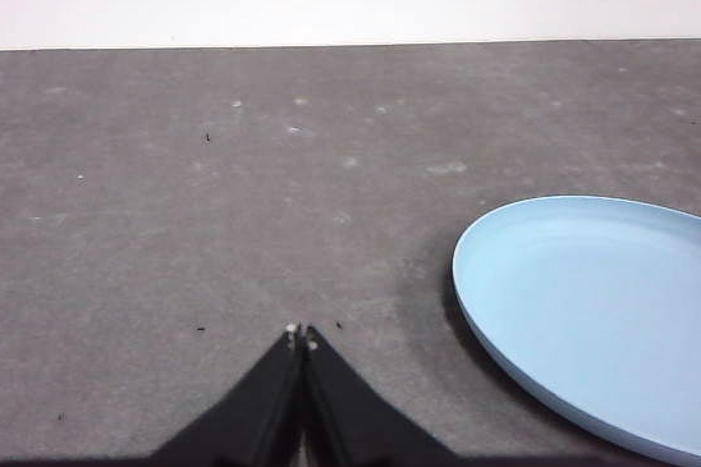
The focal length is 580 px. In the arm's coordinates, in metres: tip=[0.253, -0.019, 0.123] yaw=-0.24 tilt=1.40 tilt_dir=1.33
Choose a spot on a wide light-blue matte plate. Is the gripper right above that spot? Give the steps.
Wide light-blue matte plate: pixel (580, 285)
Going straight down, the gripper lands: below the image
Offset right in the image ≈ 0.160 m
Offset up in the image ≈ 0.169 m
Image right, in the arm's axes = (cos(yaw), sin(yaw)) = (cos(-0.24), sin(-0.24)) = (0.971, -0.238)
Image up, in the arm's axes = (-sin(yaw), cos(yaw)) = (0.238, 0.971)
Move = offset right * image right + offset up * image up = 0.160 * (0.971, -0.238) + 0.169 * (0.238, 0.971) = (0.196, 0.126) m
Target = tip + move = (0.253, -0.019) + (0.196, 0.126) = (0.449, 0.107) m
Distance to move = sqrt(0.196^2 + 0.126^2) = 0.233 m
Lined up (within 0.02 m)? 0.233 >= 0.02, so no
